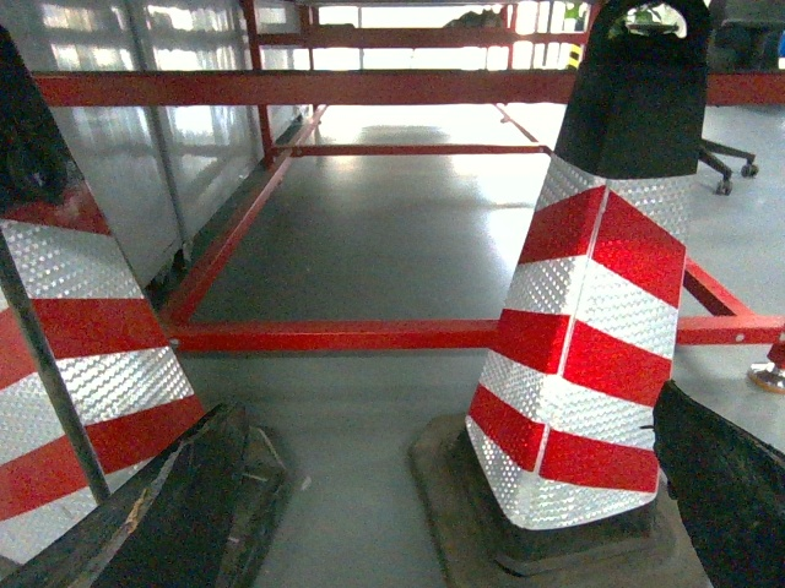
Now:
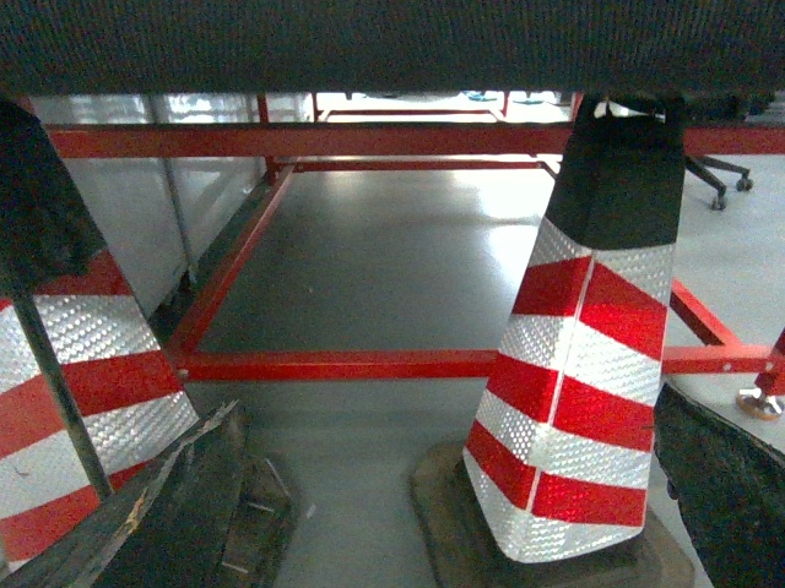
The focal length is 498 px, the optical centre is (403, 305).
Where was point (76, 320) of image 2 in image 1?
[48, 253]
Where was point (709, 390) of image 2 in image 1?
[720, 365]
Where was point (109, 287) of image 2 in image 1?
[87, 223]
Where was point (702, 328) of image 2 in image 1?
[711, 300]
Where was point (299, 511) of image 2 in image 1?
[294, 482]
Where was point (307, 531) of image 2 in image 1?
[302, 503]
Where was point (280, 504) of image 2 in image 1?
[274, 474]
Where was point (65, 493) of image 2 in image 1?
[38, 445]
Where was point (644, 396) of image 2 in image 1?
[661, 346]
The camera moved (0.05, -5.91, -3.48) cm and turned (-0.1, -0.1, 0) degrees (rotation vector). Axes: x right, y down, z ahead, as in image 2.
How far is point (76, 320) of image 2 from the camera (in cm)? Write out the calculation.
In image 1: (48, 253)
Lens distortion: small
Without the rotation = (48, 253) rotated by (0.1, 0.1, 0) degrees = (49, 252)
Parallax in y = 252 - 320 = -68 px
Pixels from centre = 252 - 305 = -53 px
Depth = (focal length * move down - pixels from centre * move ahead) / parallax = (498 * (-5.91) - (-53) * (-3.48)) / (-68) = (-2943.18 - 184.44) / (-68) = -3127.62 / (-68) = 46.0 cm
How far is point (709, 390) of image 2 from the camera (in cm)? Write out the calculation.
In image 1: (720, 365)
Lens distortion: small
Without the rotation = (720, 365) rotated by (0.1, 0.1, 0) degrees = (721, 364)
Parallax in y = 364 - 390 = -26 px
Pixels from centre = 364 - 305 = 59 px
Depth = (focal length * move down - pixels from centre * move ahead) / parallax = (498 * (-5.91) - 59 * (-3.48)) / (-26) = (-2943.18 - (-205.32)) / (-26) = -2737.86 / (-26) = 105.3 cm
